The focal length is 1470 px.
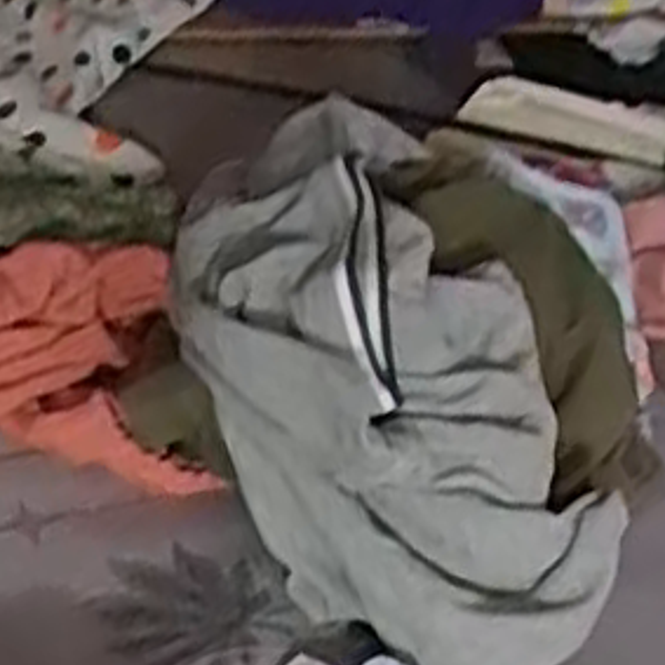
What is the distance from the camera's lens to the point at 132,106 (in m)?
1.17

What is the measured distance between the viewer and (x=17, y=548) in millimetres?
756

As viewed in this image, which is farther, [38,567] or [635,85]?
[635,85]

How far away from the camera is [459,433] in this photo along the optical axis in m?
0.66

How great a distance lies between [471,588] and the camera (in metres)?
0.67

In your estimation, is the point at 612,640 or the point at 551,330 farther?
the point at 551,330

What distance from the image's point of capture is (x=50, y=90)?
44.50 inches

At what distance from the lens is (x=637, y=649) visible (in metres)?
0.70

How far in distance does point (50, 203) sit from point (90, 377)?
0.451 ft

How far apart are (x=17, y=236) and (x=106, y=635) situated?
306 millimetres

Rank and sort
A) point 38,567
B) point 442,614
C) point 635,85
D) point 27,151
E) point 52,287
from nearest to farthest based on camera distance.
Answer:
point 442,614
point 38,567
point 52,287
point 27,151
point 635,85

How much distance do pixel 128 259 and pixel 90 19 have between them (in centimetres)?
44.5

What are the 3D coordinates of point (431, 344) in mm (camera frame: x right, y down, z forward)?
(47, 6, 698)

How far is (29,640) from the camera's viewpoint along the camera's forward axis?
684 mm

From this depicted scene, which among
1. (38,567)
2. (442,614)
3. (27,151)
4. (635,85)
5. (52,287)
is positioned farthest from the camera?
(635,85)

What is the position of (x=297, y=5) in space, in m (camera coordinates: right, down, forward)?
(-0.030, -0.279, 1.293)

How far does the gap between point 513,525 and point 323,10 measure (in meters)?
0.74

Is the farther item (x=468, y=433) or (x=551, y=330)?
(x=551, y=330)

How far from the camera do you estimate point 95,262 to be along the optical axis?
85.4cm

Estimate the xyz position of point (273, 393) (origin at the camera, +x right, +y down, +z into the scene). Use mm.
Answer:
(-27, 28, 677)

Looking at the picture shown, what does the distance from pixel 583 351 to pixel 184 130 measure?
18.83 inches

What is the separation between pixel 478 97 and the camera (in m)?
1.21

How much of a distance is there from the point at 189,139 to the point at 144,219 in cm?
22.3
